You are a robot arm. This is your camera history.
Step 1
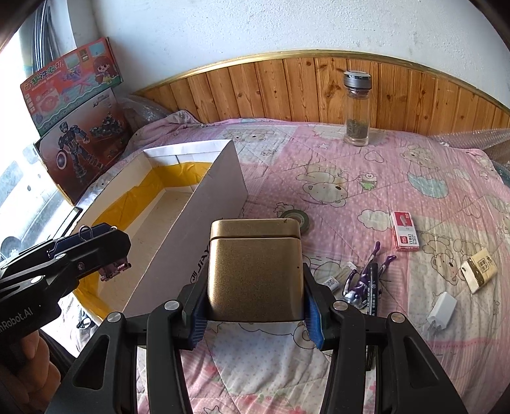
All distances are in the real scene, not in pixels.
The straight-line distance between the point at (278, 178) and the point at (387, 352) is 37.4cm.
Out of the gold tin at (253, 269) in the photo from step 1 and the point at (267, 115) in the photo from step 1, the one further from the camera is the point at (267, 115) in the photo from step 1.
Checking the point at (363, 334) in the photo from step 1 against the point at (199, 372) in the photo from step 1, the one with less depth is the point at (363, 334) in the photo from step 1.
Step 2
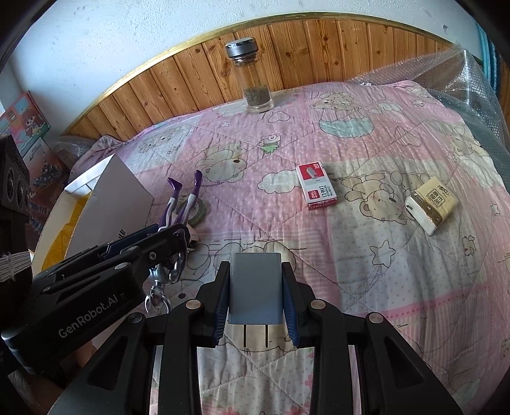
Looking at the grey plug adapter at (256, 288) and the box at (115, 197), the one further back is the box.
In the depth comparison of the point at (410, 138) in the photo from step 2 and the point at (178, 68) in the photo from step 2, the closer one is the point at (410, 138) in the photo from step 2.
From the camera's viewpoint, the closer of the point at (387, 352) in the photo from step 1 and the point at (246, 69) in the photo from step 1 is the point at (387, 352) in the photo from step 1.
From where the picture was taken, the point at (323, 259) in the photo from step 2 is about 19.5cm away.
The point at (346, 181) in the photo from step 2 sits 24.2cm from the camera.
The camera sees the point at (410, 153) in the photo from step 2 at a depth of 23.8cm.
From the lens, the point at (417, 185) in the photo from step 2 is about 20.4cm away.
